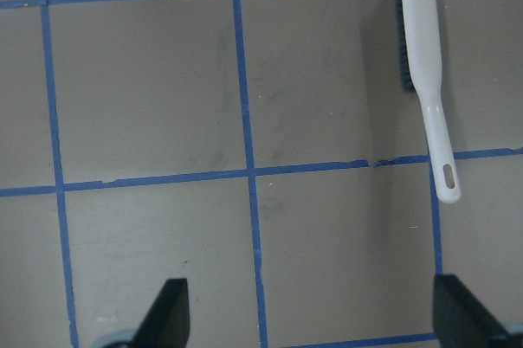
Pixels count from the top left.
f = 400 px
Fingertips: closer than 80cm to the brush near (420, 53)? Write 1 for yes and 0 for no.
1

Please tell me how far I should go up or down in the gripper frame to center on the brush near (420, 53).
13.1cm up

